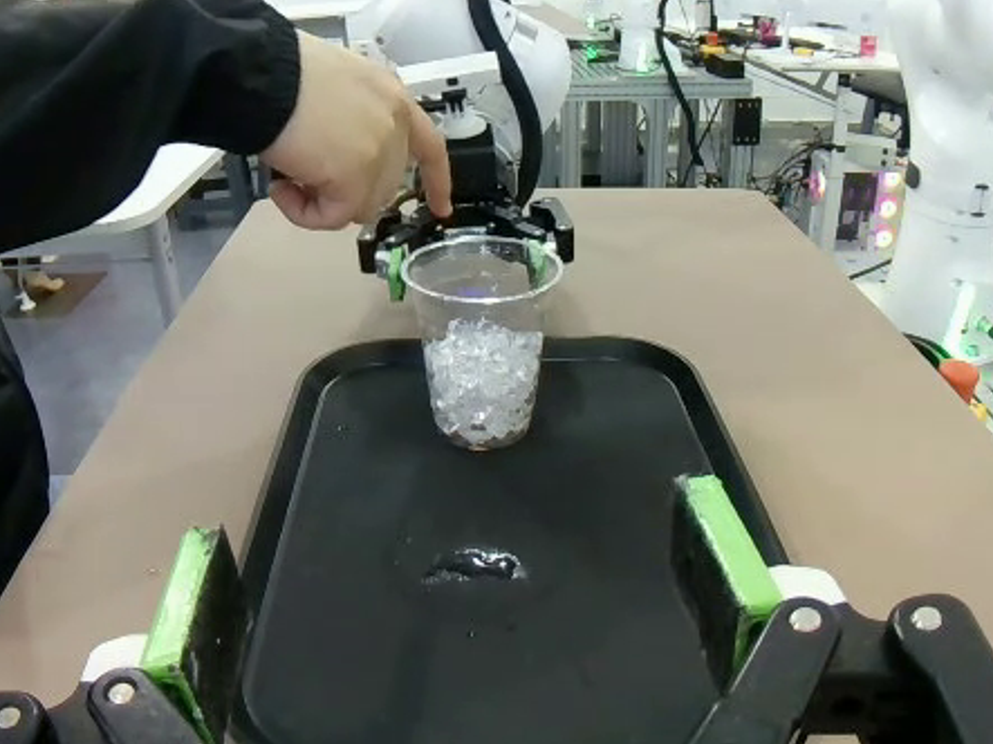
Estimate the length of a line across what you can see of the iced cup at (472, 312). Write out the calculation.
Physical size ≈ 12.7 cm
Edge pixels: (447, 434), (489, 237)
Size in the image = √((489 - 447)² + (434 - 237)²) = 201 px
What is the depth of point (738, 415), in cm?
49.6
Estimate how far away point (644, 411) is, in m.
0.502
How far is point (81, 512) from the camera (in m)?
0.430
